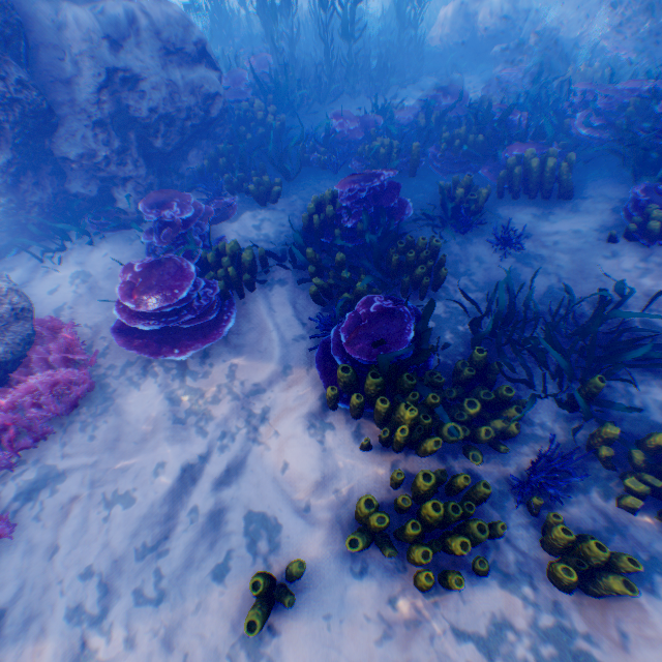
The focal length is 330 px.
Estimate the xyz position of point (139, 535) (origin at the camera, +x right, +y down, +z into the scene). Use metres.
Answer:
(-1.90, 2.03, 3.29)

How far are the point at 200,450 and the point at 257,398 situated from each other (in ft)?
2.80

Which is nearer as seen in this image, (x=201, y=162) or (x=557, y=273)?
(x=557, y=273)

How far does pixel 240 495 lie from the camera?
3461 mm

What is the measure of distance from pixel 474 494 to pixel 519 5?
656 inches

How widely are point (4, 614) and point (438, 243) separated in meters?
6.31

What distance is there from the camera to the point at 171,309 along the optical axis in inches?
168

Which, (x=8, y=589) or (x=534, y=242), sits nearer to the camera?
(x=8, y=589)

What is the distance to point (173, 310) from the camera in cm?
443

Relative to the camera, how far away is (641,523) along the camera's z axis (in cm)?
308

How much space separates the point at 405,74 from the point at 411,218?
31.4 ft

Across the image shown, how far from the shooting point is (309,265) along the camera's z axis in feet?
16.9

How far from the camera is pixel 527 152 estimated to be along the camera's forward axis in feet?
19.1

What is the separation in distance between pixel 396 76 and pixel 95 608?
1464 centimetres

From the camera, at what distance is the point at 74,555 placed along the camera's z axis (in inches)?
126

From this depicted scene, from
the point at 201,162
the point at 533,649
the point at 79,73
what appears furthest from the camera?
the point at 201,162

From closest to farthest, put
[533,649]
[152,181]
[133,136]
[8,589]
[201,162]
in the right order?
[533,649]
[8,589]
[133,136]
[152,181]
[201,162]

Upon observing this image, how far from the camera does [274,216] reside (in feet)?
21.8

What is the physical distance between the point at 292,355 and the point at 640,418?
13.4 ft

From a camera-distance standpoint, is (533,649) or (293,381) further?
(293,381)

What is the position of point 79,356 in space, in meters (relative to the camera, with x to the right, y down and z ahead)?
(-3.36, 0.34, 4.41)

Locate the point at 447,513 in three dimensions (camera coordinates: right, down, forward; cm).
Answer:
(100, 157, 284)

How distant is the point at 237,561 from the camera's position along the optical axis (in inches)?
123
